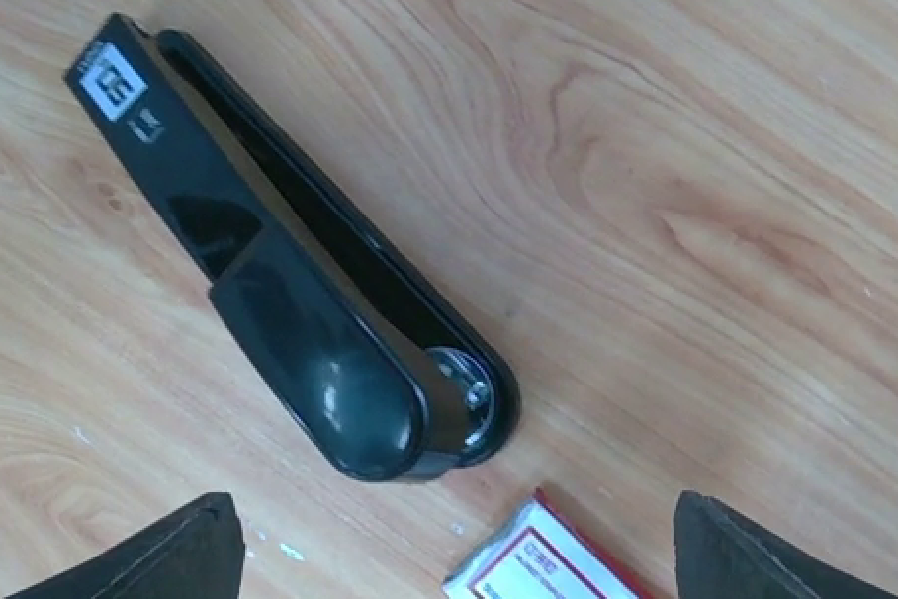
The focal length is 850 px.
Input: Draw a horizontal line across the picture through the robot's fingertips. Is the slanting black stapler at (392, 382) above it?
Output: Yes.
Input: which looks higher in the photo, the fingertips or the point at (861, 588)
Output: The fingertips.
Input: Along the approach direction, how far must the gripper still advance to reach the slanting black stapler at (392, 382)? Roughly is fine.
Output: About 4 centimetres.
